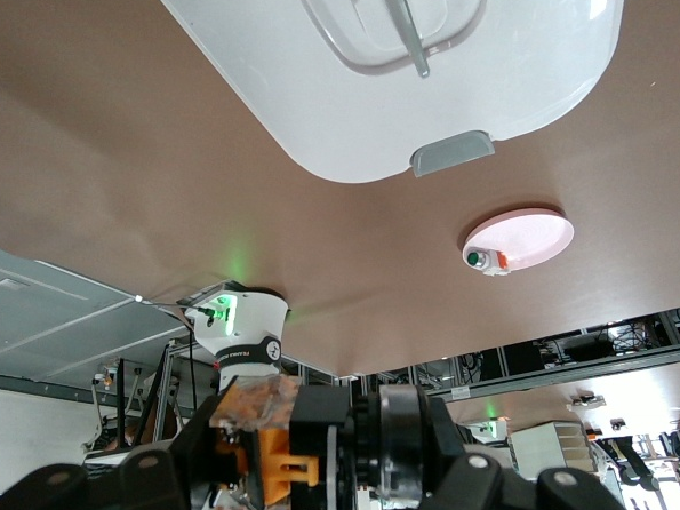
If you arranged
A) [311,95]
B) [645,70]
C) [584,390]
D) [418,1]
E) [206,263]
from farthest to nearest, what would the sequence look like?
[584,390]
[206,263]
[645,70]
[311,95]
[418,1]

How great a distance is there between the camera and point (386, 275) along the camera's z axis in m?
0.860

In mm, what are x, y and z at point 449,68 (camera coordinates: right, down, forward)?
(70, -120, 282)

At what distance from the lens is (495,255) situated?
2.588 feet

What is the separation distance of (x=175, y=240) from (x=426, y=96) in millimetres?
534

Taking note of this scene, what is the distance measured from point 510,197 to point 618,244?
0.306m

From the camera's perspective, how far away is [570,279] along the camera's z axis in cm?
92.7

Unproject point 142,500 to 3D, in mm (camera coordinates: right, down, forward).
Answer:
(-42, 52, 93)

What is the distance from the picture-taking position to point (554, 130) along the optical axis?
545mm

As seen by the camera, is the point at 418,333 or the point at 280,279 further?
the point at 418,333

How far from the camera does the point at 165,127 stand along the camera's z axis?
514 millimetres

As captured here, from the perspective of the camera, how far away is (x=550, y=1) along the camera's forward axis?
24.7 cm

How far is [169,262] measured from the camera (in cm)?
77.9

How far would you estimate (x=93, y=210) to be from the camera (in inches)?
25.30

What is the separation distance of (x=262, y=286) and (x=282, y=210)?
0.258 metres

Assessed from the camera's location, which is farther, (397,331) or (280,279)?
(397,331)

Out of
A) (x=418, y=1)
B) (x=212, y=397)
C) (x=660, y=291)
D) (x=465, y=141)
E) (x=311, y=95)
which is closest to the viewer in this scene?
(x=212, y=397)

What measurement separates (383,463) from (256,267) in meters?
0.702

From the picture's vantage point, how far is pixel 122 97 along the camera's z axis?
476 millimetres

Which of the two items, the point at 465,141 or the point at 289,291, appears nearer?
the point at 465,141

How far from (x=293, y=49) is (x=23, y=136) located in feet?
1.363

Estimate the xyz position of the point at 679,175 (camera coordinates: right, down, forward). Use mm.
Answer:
(500, -117, 635)

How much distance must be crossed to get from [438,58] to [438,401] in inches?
8.51
